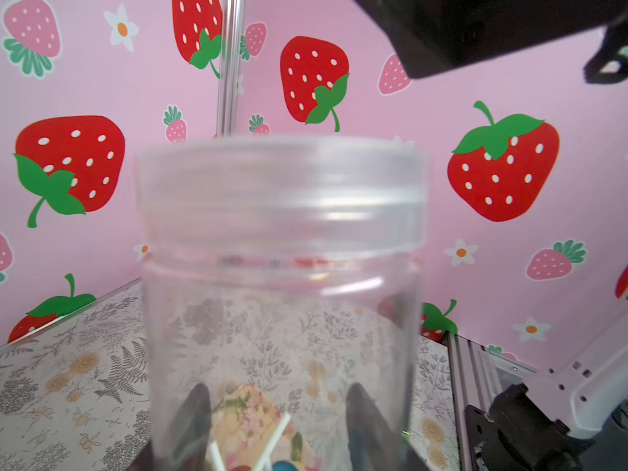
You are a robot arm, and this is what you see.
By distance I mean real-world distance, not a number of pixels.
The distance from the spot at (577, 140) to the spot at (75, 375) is 0.911 m.
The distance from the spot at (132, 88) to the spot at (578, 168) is 0.834 m.
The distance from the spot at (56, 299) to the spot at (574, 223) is 0.987 m.
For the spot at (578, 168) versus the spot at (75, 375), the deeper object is the spot at (578, 168).
